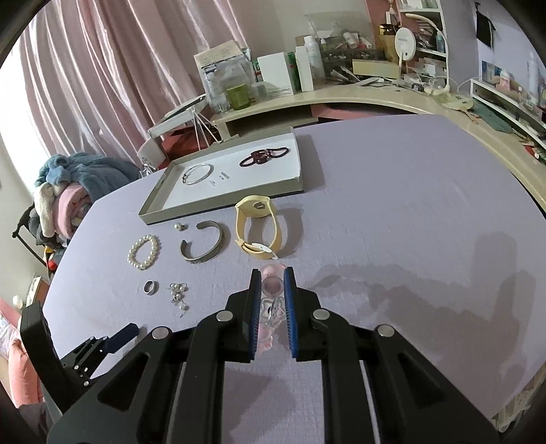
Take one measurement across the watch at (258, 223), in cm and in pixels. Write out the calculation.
Actual size ≈ 7.4 cm
Edge pixels: (258, 195), (259, 258)
Apparent size = sqrt((259 - 258)^2 + (258 - 195)^2) = 63 px
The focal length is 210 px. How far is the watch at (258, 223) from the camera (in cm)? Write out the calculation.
Distance from the camera = focal length * actual size / apparent size = 210 * 7.4 / 63 = 24.7 cm
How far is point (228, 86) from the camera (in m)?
0.685
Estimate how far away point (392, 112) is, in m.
0.554
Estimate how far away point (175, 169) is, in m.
0.454
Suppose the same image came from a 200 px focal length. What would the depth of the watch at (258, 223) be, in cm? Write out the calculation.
Distance from the camera = focal length * actual size / apparent size = 200 * 7.4 / 63 = 23.5 cm
